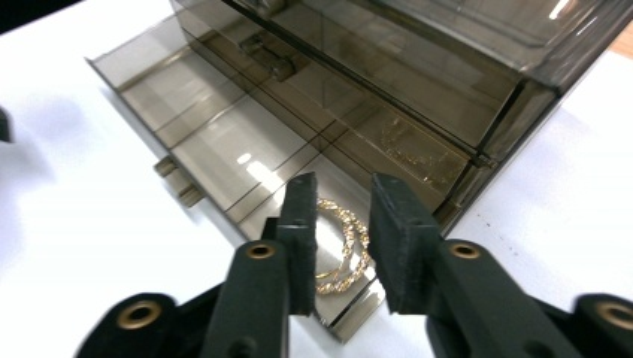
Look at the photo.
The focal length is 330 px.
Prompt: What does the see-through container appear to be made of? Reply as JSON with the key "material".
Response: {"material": "plastic"}

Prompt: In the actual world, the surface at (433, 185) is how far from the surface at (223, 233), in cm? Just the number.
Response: 10.9

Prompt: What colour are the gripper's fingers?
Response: Black

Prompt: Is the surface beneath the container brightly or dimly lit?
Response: The surface beneath the container is brightly lit.

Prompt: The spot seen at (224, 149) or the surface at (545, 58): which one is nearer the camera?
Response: surface at (545, 58)

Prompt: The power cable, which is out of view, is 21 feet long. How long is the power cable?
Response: The power cable is 21 feet long.

